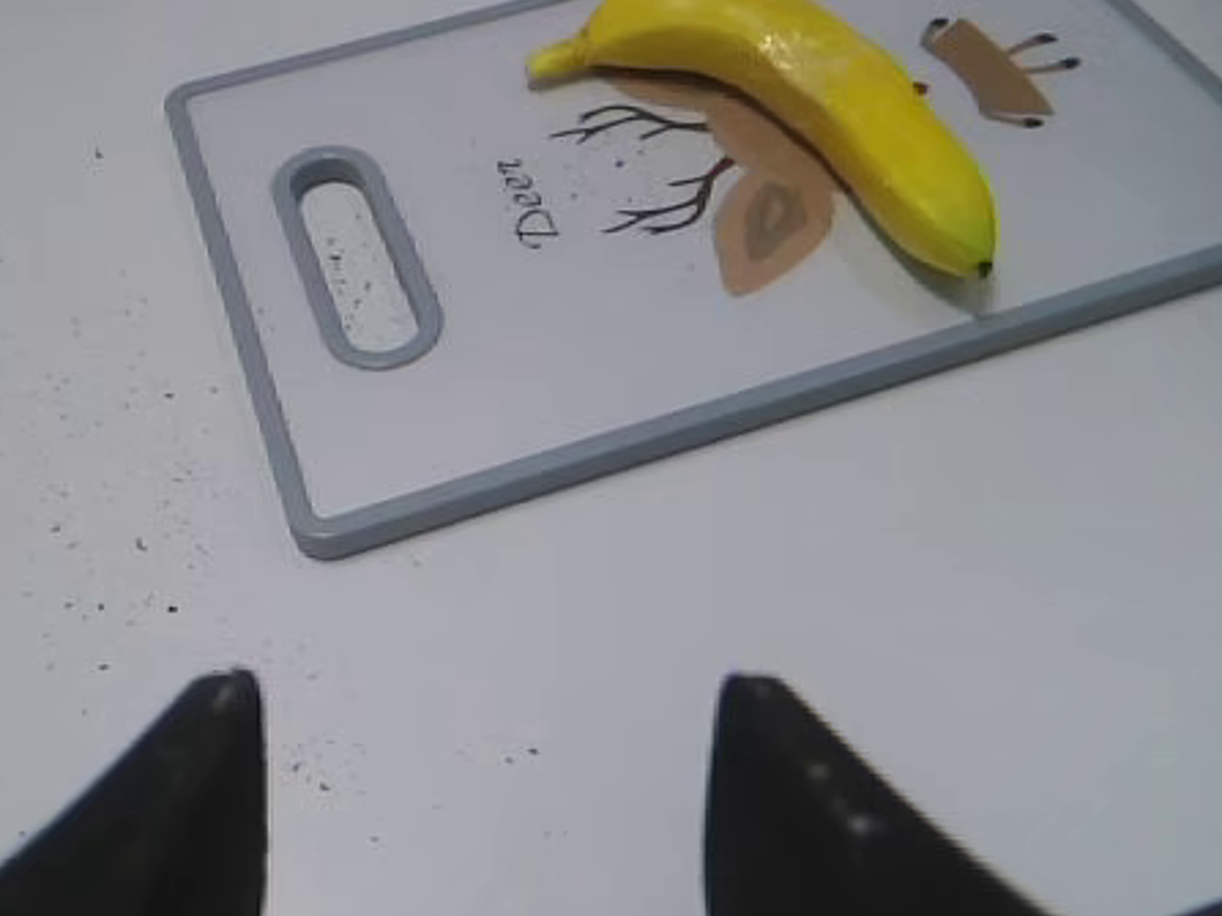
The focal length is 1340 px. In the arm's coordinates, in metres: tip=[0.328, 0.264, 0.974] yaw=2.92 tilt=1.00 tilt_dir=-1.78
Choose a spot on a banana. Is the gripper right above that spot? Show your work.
Banana: at (755, 36)
Spot straight below the gripper: below the image
Offset right in the image ≈ 0.096 m
Offset up in the image ≈ 0.348 m
Image right, in the arm's axes = (cos(yaw), sin(yaw)) = (cos(2.92), sin(2.92)) = (-0.976, 0.220)
Image up, in the arm's axes = (-sin(yaw), cos(yaw)) = (-0.220, -0.976)
Move = offset right × image right + offset up × image up = 0.096 × (-0.976, 0.220) + 0.348 × (-0.220, -0.976) = (-0.170, -0.319) m
Goal = tip + move = (0.328, 0.264) + (-0.170, -0.319) = (0.158, -0.055) m
Length of the move = √((-0.170)² + (-0.319)²) = 0.361 m
Lined up (within 0.02 m)? 0.361 ≥ 0.02, so no
